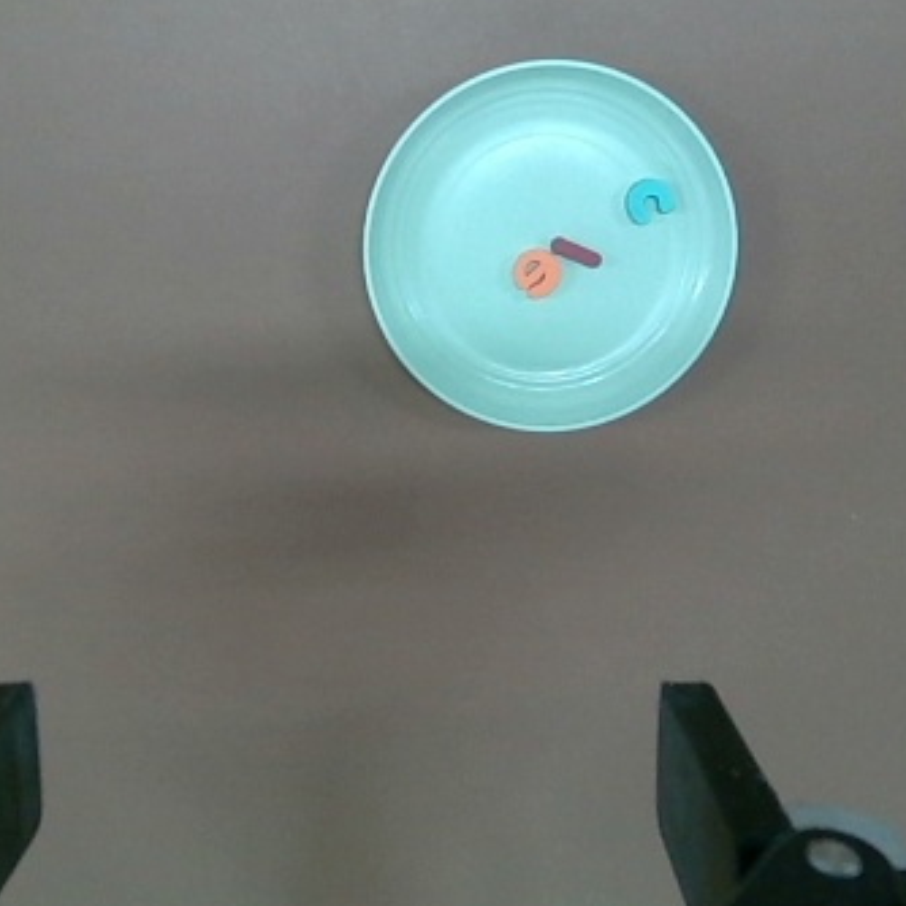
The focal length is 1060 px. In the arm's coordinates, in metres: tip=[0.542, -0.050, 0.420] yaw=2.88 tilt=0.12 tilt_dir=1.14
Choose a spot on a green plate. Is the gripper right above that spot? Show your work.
Green plate: pixel (465, 297)
Where the gripper would land: (414, 266)
Gap right in the image ≈ 0.027 m
Gap up in the image ≈ -0.017 m
Image right, in the arm's axes = (cos(yaw), sin(yaw)) = (cos(2.88), sin(2.88)) = (-0.966, 0.259)
Image up, in the arm's axes = (-sin(yaw), cos(yaw)) = (-0.259, -0.966)
Move = gap right × image right + gap up × image up = 0.027 × (-0.966, 0.259) + (-0.017) × (-0.259, -0.966) = (-0.022, 0.023) m
Target = tip + move = (0.542, -0.050) + (-0.022, 0.023) = (0.520, -0.027) m
Distance to move = √((-0.022)² + 0.023²) = 0.032 m
Lined up (within 0.02 m)? 0.032 ≥ 0.02, so no
